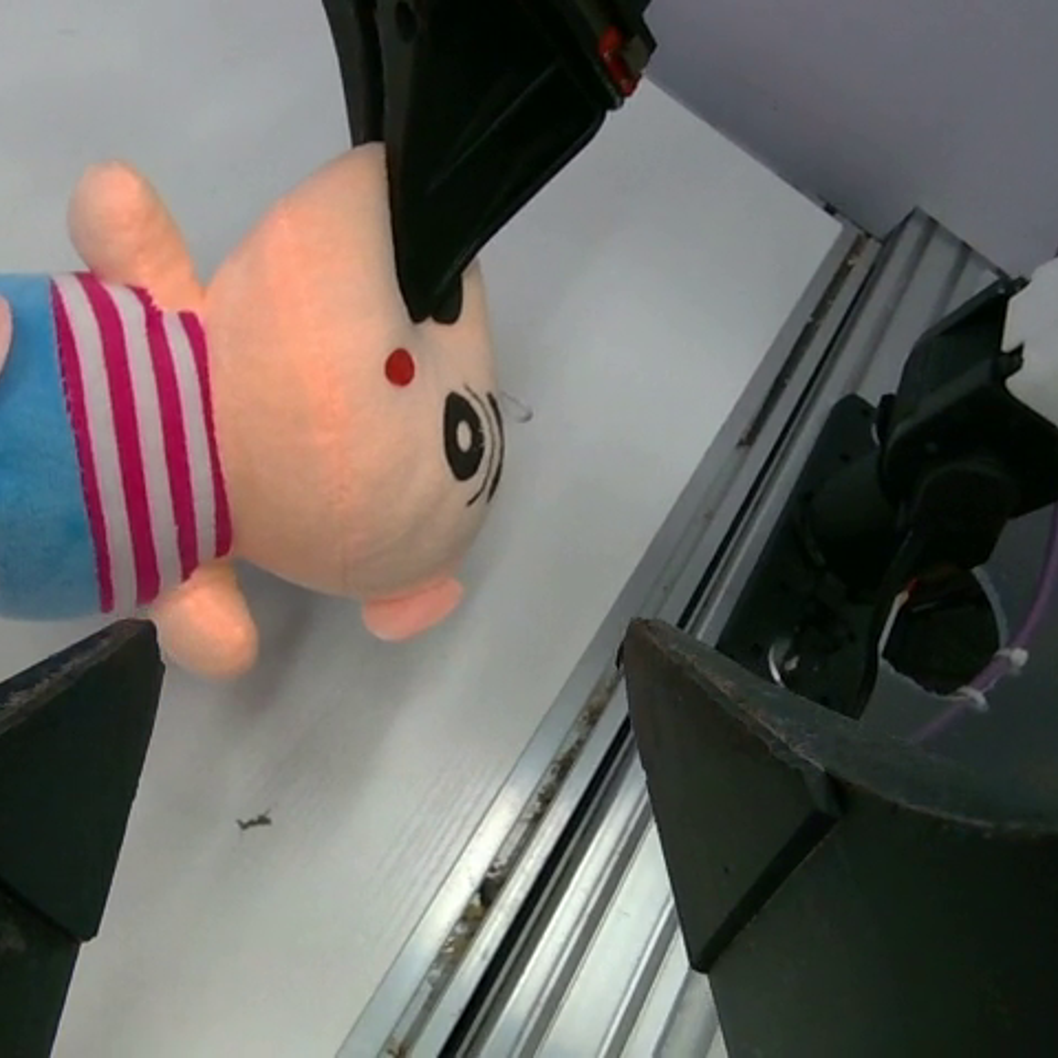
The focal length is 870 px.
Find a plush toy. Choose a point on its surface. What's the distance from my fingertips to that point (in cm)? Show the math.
Where the fingertips would meet: at (390, 635), depth ≈ 14.9 cm
Plush toy: at (122, 428), depth ≈ 20.1 cm
Ahead = object depth − fingertip depth = 20.1 − 14.9 = 5.2 cm
Right of the fingertips ≈ -6.5 cm
Down from the fingertips ≈ -4.3 cm
Total distance = √(ahead² + right² + down²) = √(5.2² + (-6.5)² + (-4.3)²) = 9.4 cm
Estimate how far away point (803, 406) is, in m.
0.501
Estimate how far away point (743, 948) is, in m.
0.097
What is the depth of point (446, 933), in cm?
32.0
